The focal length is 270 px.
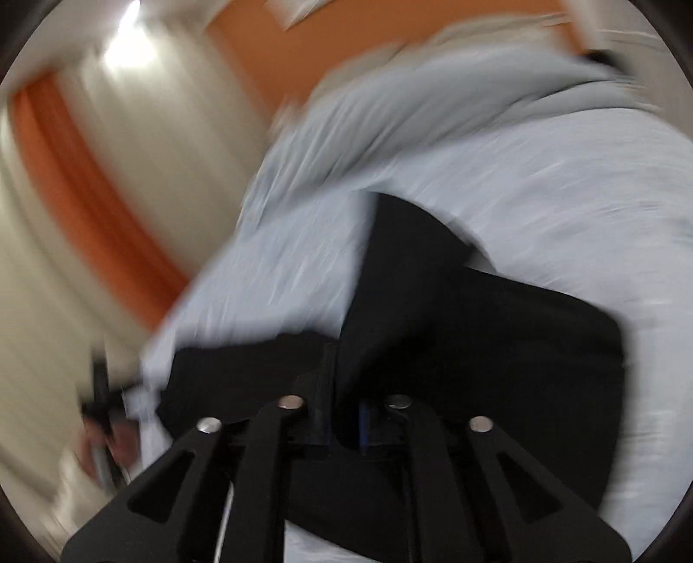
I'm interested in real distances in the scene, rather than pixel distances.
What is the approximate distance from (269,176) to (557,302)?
915 millimetres

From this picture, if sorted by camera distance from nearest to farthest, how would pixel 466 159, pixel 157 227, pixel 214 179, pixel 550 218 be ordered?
pixel 550 218
pixel 466 159
pixel 157 227
pixel 214 179

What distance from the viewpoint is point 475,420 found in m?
0.069

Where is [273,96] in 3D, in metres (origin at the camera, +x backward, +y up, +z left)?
(-1.856, 1.614, 0.622)

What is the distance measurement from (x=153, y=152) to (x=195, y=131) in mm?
357

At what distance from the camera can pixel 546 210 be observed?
26.3 centimetres

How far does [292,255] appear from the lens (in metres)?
0.506

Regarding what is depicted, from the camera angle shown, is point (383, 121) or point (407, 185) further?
point (383, 121)

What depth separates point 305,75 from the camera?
1617 millimetres

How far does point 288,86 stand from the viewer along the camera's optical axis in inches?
68.33

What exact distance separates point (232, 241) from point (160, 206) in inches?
37.01

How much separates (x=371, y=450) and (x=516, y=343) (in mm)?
169

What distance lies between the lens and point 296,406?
8.0 cm

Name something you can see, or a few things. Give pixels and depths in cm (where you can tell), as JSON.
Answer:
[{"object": "bedspread", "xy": [542, 195], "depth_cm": 28.4}, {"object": "black pants", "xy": [477, 347]}]

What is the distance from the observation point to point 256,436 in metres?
0.065

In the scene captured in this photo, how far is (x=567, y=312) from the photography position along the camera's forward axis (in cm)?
16.5

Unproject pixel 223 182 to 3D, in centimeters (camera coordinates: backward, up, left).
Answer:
(-162.7, 69.5, 84.2)
